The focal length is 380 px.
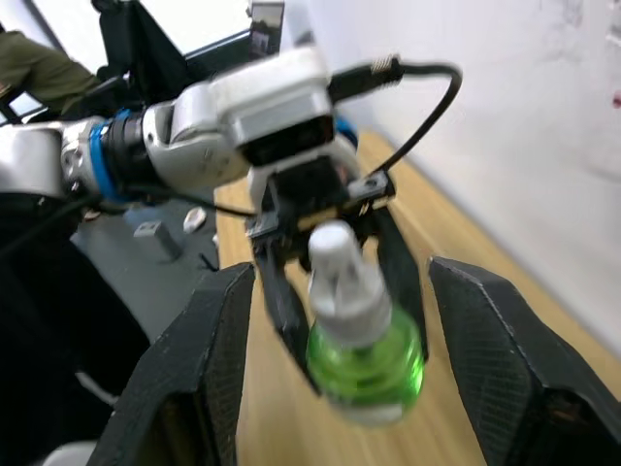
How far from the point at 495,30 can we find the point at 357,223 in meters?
0.241

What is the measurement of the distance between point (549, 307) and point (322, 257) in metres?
0.272

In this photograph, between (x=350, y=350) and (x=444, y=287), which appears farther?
(x=350, y=350)

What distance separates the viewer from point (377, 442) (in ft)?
0.876

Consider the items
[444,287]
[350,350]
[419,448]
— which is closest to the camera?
[444,287]

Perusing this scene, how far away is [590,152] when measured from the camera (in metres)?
0.260

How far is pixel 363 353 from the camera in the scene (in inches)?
5.09

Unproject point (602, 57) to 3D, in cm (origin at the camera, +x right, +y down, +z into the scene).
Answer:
(17.5, -10.8, 22.6)

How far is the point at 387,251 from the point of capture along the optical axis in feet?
0.553

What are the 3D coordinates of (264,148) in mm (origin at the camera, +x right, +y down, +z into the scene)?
(-21, -36, 158)

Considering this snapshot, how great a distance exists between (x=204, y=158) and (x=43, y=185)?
11.2 centimetres

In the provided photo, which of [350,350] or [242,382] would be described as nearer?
[242,382]

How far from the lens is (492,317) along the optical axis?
70 millimetres

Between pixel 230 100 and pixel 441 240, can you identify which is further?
pixel 441 240

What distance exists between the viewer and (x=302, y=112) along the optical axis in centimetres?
14.5

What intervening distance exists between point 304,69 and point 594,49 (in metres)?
0.204

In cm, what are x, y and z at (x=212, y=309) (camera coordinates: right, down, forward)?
(-2.0, 1.4, 7.3)

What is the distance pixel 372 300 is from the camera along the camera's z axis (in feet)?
0.393

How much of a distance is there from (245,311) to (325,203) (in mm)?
95

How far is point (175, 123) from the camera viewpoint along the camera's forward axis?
0.779 ft

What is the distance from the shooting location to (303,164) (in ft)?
0.597

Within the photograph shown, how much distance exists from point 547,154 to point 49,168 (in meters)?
0.372

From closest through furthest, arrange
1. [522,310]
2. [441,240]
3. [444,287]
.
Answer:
[522,310] → [444,287] → [441,240]
